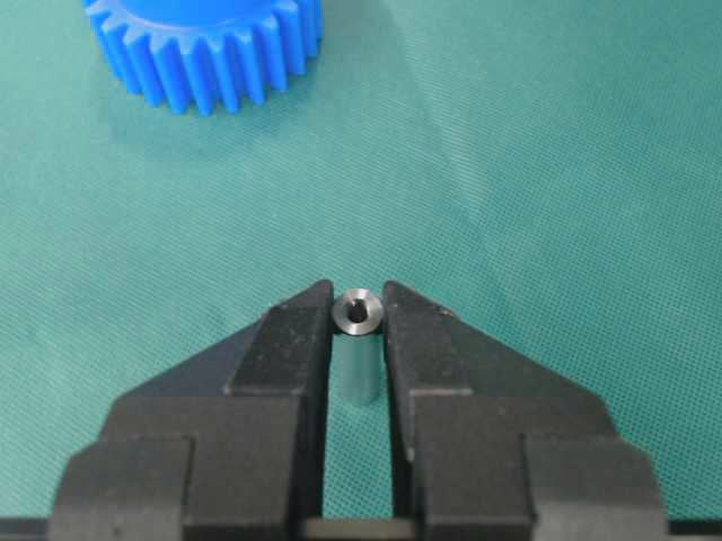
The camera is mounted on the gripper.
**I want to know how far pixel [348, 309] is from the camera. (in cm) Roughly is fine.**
14cm

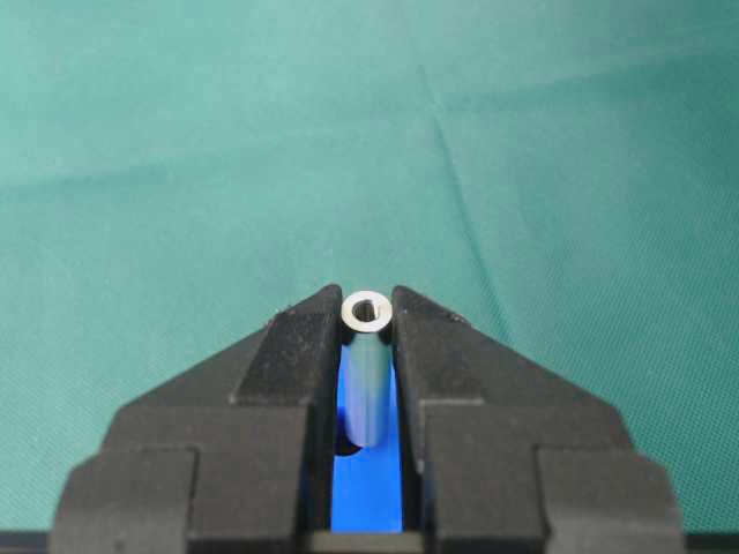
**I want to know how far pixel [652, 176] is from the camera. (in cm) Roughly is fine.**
29cm

